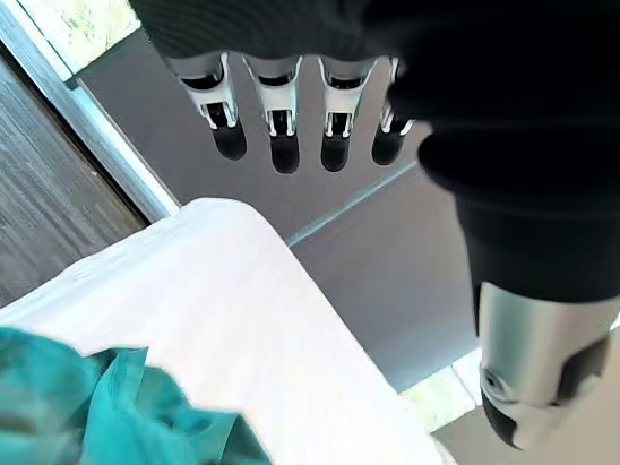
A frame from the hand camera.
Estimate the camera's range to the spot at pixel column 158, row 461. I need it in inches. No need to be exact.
approximately 6 inches

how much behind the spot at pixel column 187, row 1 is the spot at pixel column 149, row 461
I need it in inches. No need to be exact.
approximately 3 inches

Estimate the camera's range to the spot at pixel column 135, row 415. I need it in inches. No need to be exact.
approximately 6 inches

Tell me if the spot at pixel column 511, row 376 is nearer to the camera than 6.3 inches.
yes

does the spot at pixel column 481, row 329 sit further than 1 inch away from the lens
yes

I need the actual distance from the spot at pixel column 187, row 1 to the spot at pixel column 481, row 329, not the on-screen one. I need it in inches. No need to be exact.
approximately 3 inches

